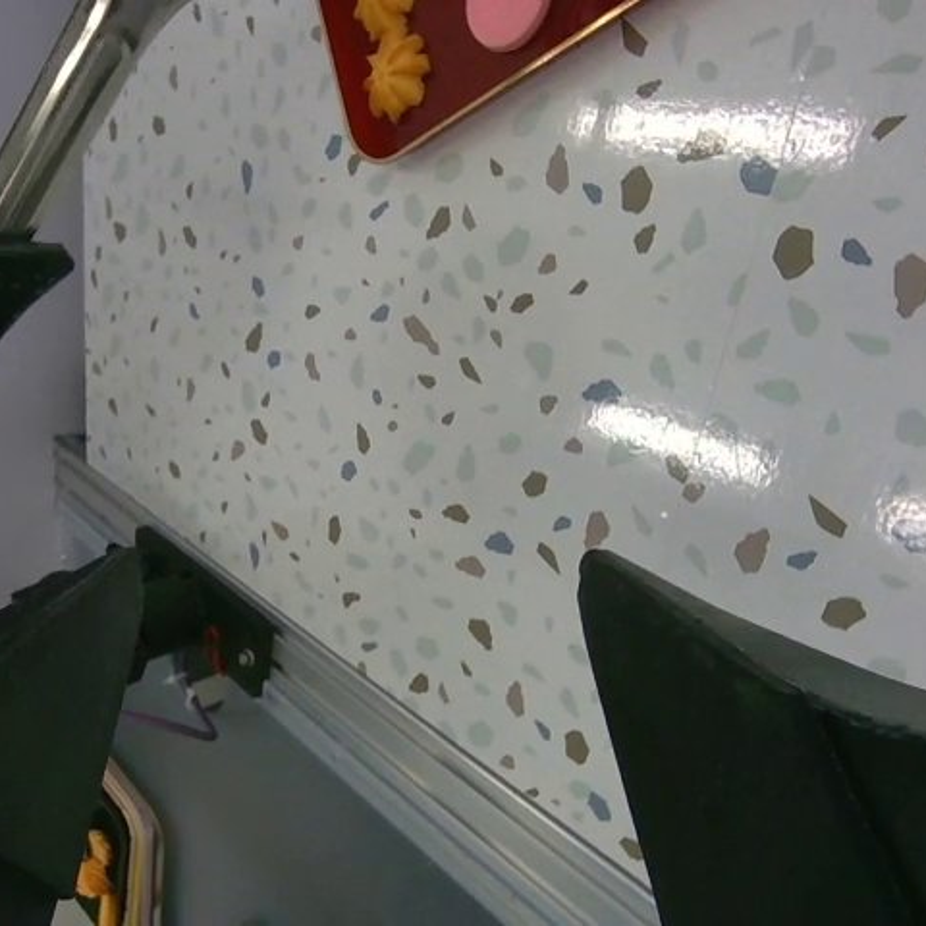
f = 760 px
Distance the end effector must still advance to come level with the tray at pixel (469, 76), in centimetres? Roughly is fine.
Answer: 30
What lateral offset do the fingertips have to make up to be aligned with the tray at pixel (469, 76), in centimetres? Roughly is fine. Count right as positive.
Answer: +5
